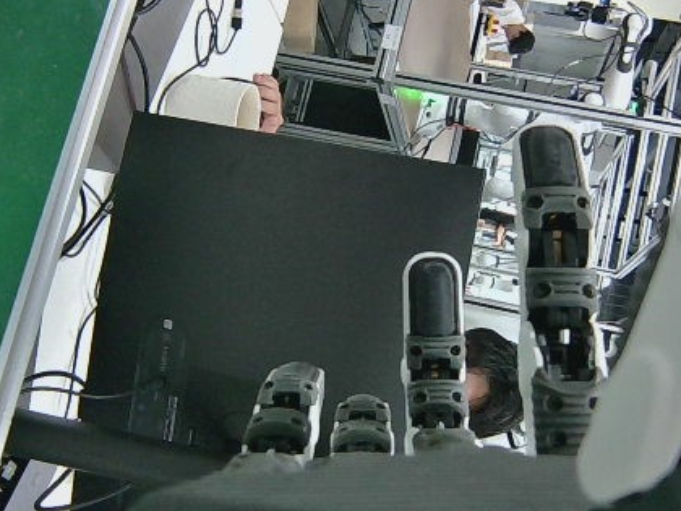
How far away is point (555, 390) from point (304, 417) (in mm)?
66

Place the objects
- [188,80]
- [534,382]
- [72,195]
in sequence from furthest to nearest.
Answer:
[188,80]
[72,195]
[534,382]

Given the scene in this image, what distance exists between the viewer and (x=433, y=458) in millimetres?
102

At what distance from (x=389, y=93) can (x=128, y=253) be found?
187.4 cm

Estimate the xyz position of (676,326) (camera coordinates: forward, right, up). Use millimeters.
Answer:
(71, 33, -7)

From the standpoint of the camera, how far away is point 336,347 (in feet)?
2.04

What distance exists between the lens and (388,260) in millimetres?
611

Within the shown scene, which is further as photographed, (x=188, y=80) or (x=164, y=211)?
(x=188, y=80)

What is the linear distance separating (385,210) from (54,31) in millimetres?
383

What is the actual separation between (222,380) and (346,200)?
187 mm

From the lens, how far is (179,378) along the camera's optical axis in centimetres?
66.1

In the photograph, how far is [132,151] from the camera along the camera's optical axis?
66.6 centimetres

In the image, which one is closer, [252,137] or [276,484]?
[276,484]

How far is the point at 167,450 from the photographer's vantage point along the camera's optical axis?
1.910 feet

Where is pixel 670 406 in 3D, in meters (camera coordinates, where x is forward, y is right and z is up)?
(0.070, 0.031, -0.014)

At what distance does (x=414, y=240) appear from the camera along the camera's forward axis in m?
0.61

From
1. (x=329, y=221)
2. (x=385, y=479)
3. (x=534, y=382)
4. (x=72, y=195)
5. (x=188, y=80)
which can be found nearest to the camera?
(x=385, y=479)

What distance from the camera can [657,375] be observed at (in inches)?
2.82

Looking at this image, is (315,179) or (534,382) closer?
(534,382)

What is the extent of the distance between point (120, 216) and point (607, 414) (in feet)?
2.08

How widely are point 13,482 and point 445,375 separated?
2.100ft

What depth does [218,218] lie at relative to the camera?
0.65 meters

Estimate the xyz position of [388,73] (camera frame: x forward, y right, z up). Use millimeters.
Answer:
(2321, 148, 560)
